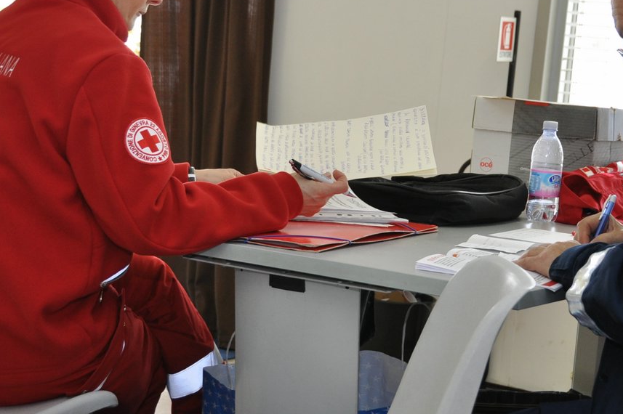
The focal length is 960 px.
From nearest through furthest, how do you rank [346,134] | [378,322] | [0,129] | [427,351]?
[427,351] < [0,129] < [346,134] < [378,322]

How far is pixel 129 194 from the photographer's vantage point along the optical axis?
1.52 metres

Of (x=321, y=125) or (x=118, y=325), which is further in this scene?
(x=321, y=125)

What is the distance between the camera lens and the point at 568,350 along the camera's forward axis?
11.4 feet

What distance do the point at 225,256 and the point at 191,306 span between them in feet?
1.39

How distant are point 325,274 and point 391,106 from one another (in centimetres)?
263

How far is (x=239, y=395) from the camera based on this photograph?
1.67 m

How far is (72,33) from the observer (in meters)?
1.61

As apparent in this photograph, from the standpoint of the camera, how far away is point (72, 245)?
159 centimetres

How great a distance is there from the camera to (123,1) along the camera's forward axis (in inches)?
72.3

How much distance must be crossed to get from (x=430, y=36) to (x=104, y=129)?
2572 mm

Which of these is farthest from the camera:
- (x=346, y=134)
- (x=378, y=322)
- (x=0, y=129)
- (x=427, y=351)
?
(x=378, y=322)

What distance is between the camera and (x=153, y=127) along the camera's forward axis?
1.55 metres

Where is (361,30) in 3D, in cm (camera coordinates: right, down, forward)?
(21, -75, 406)

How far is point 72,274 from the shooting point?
1.59 m

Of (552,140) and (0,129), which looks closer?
(0,129)

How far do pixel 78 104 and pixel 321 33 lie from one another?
2711mm

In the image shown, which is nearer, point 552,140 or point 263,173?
point 263,173

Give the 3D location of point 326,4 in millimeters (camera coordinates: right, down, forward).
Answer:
(67, -868, 4135)

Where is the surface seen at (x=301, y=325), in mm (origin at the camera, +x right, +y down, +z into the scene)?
(-15, 191, 1563)

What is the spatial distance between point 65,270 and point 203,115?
8.89 ft

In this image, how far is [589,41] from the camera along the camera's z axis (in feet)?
12.0

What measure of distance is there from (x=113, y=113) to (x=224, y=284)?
2706 millimetres
